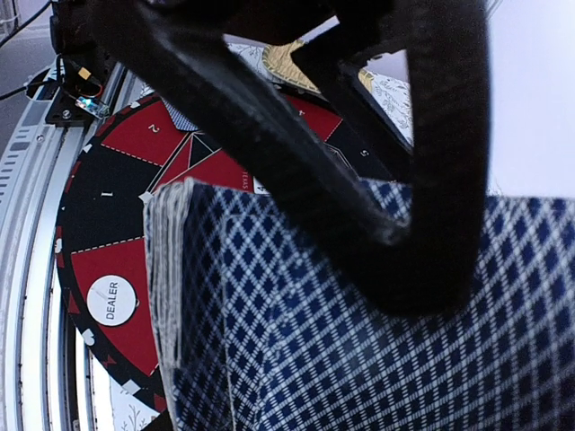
Compare the depth of the point at 90,227 and the point at 436,75; which is closer to the camera? Answer: point at 436,75
At what distance from the camera does the point at 54,336 appear, in inches? Answer: 8.0
how far away is the point at 337,94 from the camera in this shot
Give it in inches. Answer: 3.6
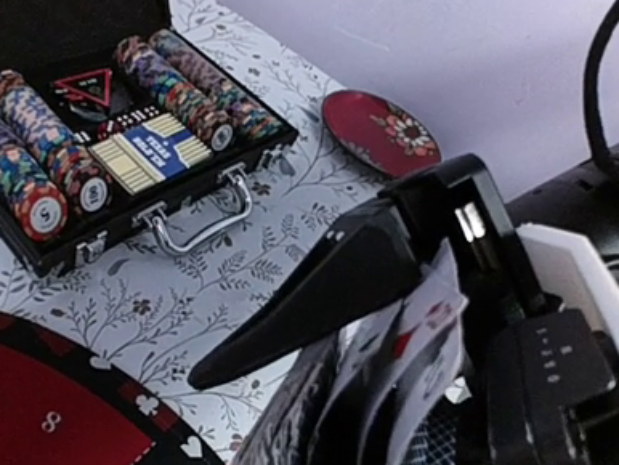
Compare the depth of the point at 555,440 and the point at 396,388; which is closer to the camera? Answer: point at 555,440
At what distance from the camera does the point at 558,204 appear, in inches? Answer: 6.3
how far away is the point at 143,311 from the camera in this shot
Give it in inches. Answer: 15.0
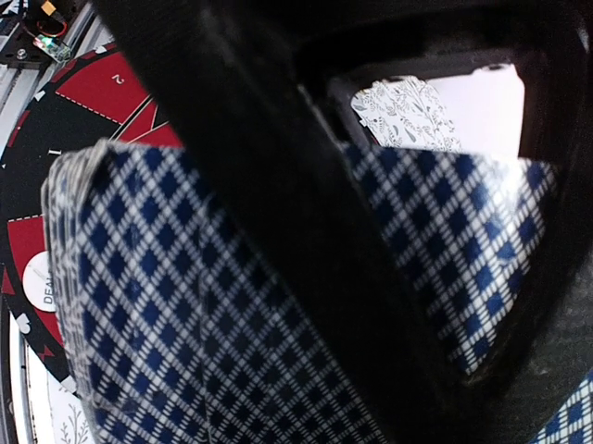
Compare the depth of the point at 123,136 and the point at 464,97; which is closer to the camera? Answer: point at 123,136
At what distance from the camera does the point at 478,203 appear, in inches? Answer: 1.4
how far away is the point at 45,328 from the camera in this shot
Give it in inches. Answer: 6.8
